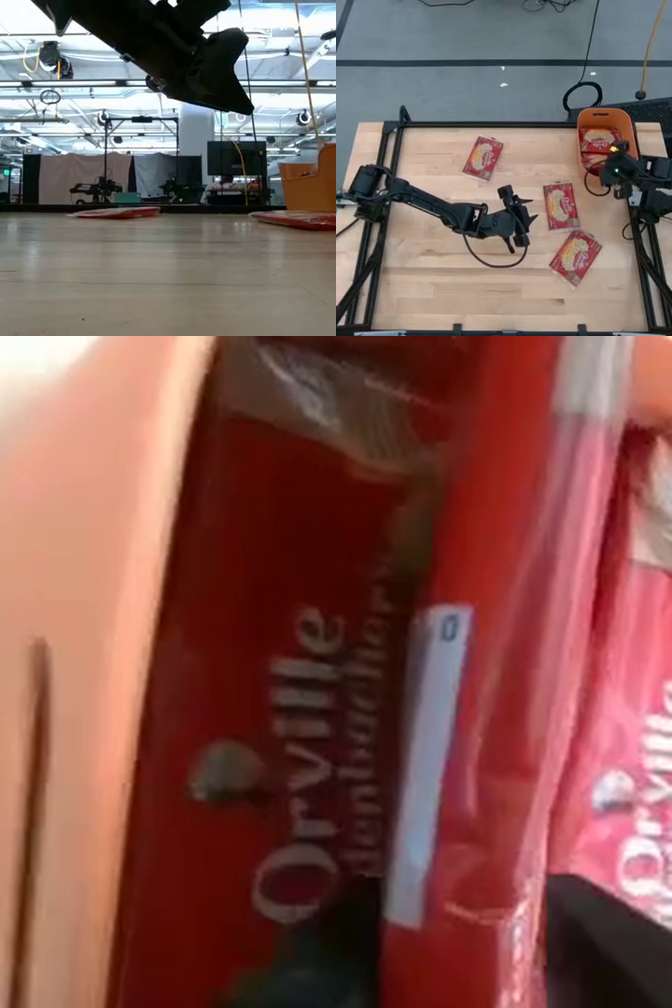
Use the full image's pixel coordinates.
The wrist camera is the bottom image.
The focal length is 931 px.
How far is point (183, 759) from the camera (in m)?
0.130
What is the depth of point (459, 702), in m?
0.086
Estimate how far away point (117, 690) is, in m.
0.077
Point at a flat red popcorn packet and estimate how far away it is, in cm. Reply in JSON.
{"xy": [494, 553], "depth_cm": 8.6}
